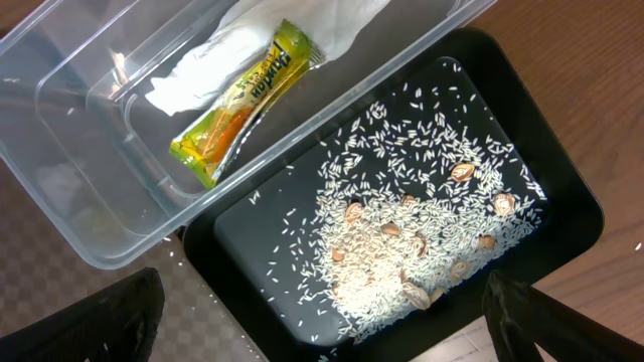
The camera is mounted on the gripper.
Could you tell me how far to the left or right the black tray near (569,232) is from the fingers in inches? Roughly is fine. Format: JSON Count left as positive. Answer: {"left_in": -8}
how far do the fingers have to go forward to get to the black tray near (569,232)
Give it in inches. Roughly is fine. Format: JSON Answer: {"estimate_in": 6}
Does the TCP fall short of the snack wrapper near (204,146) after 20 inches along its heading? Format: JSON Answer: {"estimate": false}
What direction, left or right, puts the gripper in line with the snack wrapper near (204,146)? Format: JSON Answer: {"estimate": "left"}
